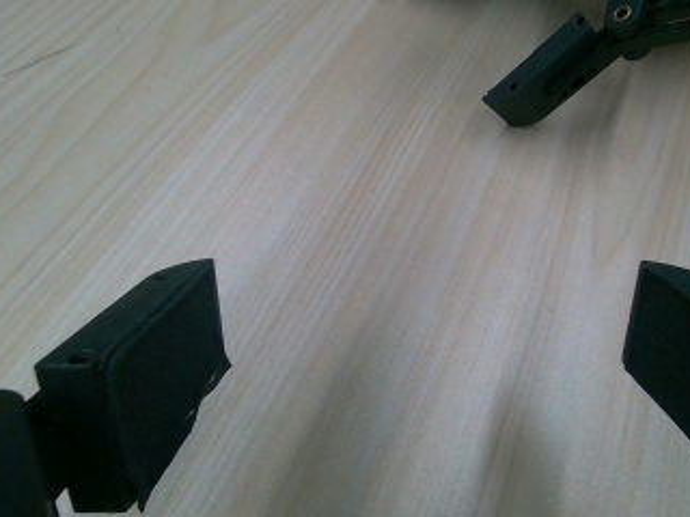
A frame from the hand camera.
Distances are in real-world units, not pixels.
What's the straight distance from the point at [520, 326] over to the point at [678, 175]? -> 9.2 cm
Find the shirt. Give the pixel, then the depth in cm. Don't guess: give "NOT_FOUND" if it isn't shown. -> NOT_FOUND
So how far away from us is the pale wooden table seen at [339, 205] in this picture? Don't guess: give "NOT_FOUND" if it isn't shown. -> 16.2 cm
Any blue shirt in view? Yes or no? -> No
